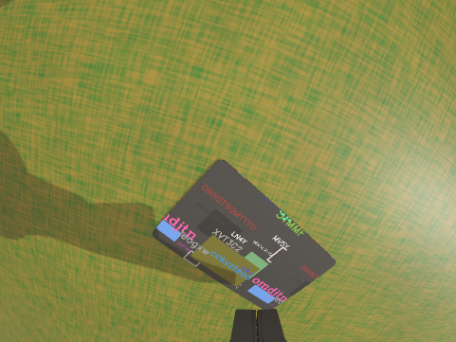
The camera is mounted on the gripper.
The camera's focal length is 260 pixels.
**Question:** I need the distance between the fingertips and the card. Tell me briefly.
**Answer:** About 4.1 centimeters from the card.

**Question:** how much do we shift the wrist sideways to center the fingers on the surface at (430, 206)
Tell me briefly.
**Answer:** Looks like 10.0 centimeters right.

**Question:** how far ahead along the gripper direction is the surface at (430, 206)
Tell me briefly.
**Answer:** 2.1 centimeters ahead.

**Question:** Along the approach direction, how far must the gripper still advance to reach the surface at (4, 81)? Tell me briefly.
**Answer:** Still 1.6 centimeters.

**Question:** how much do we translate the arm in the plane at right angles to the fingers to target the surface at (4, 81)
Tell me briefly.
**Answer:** Approximately 12.8 centimeters left and 12.6 centimeters up.

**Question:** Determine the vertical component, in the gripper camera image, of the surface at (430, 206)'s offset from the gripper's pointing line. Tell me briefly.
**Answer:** A correction of 5.2 centimeters up.

